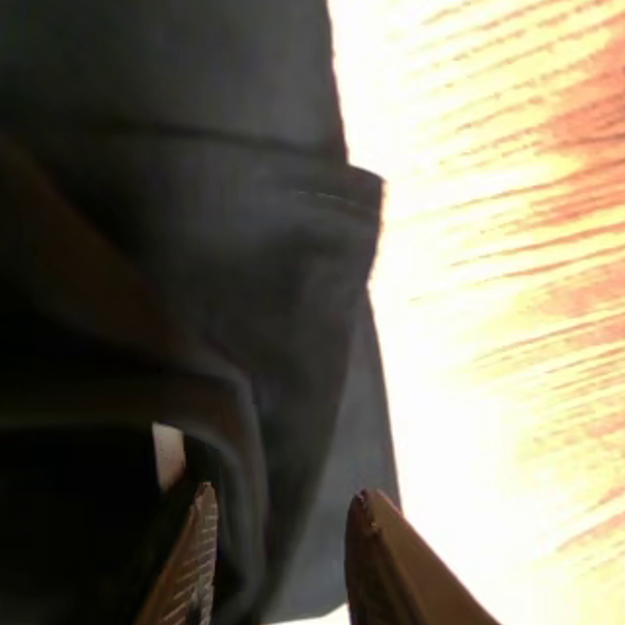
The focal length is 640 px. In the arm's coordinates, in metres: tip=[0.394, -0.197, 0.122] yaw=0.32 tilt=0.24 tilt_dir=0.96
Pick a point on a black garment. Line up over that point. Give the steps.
Black garment: at (129, 49)
Spot straight below the gripper: (212, 280)
Error right in the picture ≈ -0.022 m
Error up in the picture ≈ 0.070 m
Picture right, in the arm's axes = (cos(yaw), sin(yaw)) = (cos(0.32), sin(0.32)) = (0.949, 0.315)
Picture up, in the arm's axes = (-sin(yaw), cos(yaw)) = (-0.315, 0.949)
Move = error right * picture right + error up * picture up = -0.022 * (0.949, 0.315) + 0.070 * (-0.315, 0.949) = (-0.043, 0.060) m
Goal = tip + move = (0.394, -0.197) + (-0.043, 0.060) = (0.351, -0.137) m
Distance to move = sqrt((-0.043)^2 + 0.060^2) = 0.074 m
Lined up before moving (within 0.02 m)? 0.074 >= 0.02, so no
